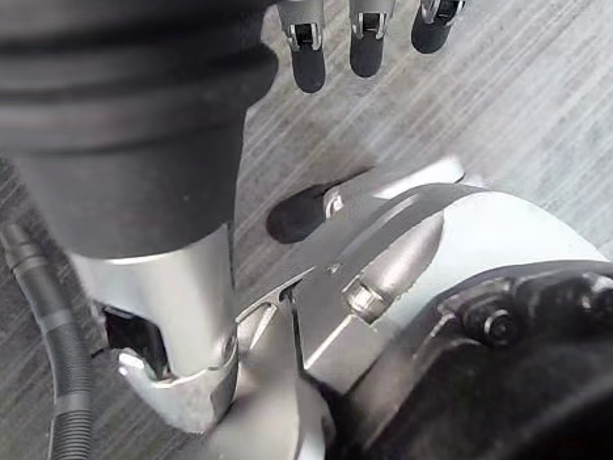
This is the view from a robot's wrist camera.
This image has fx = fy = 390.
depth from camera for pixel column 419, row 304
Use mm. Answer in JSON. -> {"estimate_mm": 94}
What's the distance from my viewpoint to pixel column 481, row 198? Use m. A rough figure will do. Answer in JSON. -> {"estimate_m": 0.10}
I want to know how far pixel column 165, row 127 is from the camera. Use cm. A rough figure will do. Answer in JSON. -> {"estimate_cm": 5}
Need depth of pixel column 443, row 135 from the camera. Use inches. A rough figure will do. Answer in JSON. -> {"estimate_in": 23}
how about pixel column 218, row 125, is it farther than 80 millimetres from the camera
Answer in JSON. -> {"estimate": false}
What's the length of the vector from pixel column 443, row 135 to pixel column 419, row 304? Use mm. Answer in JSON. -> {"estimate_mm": 544}
